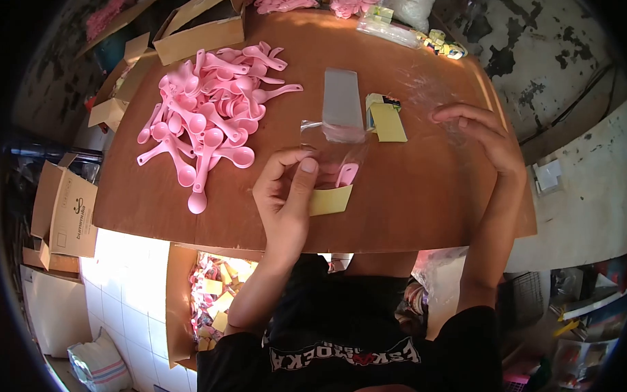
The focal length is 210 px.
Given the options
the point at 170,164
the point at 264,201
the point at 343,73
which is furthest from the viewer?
the point at 343,73

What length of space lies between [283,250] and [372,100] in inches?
12.60

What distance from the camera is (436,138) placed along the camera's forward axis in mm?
396

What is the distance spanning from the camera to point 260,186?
0.671 feet

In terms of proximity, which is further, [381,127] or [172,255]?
[172,255]

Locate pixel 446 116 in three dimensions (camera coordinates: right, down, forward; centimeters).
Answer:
(16.6, -10.2, 21.7)

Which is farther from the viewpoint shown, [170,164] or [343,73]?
[343,73]

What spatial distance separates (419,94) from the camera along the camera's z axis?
438 millimetres

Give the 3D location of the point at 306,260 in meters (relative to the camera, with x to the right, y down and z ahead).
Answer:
(-0.021, 0.190, 0.608)

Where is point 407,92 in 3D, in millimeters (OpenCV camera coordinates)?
(223, -253, 435)

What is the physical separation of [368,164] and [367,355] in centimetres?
31.9

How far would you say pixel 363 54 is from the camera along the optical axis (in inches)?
18.35

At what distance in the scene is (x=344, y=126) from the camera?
0.38 m

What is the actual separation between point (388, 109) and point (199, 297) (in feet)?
3.44

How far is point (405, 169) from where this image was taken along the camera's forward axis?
14.34 inches

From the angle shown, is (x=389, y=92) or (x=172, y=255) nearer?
(x=389, y=92)

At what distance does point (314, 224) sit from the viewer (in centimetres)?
32.1

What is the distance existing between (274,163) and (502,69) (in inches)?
67.20

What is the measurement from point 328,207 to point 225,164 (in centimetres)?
19.7

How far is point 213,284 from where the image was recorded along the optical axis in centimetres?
81.4

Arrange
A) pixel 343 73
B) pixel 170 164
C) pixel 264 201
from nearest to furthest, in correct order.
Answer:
pixel 264 201, pixel 170 164, pixel 343 73

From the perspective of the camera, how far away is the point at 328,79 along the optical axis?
0.42 m

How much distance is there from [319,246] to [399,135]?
25.0 centimetres
